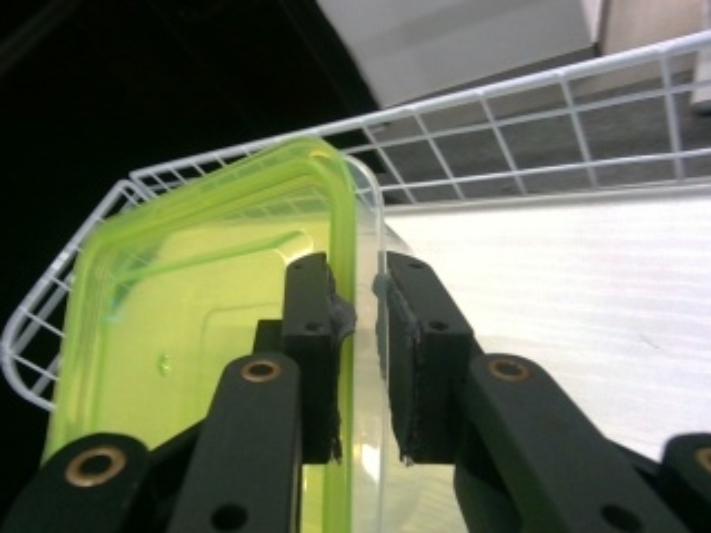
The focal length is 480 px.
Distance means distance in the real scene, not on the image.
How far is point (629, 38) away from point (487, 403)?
1.832 m

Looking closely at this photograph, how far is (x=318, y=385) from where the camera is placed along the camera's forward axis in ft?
0.268

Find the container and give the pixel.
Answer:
(176, 345)

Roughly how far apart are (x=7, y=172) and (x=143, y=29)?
511 millimetres

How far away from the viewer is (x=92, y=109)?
1103 millimetres

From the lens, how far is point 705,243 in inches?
5.95

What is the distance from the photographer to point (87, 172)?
1.105 metres

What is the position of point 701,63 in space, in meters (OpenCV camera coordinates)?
(0.887, -0.525, 1.327)

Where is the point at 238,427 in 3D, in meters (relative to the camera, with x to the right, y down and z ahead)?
(-0.016, 0.021, 0.063)

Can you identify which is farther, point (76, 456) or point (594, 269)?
point (594, 269)

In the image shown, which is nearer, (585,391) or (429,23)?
(585,391)

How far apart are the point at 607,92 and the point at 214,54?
115.3 cm

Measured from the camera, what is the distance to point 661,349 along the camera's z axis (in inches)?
5.47

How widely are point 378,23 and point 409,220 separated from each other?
1.708 metres

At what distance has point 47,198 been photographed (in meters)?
1.036

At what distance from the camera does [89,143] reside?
110.3 cm

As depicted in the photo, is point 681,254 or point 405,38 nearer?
point 681,254

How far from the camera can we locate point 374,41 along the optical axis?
1770mm
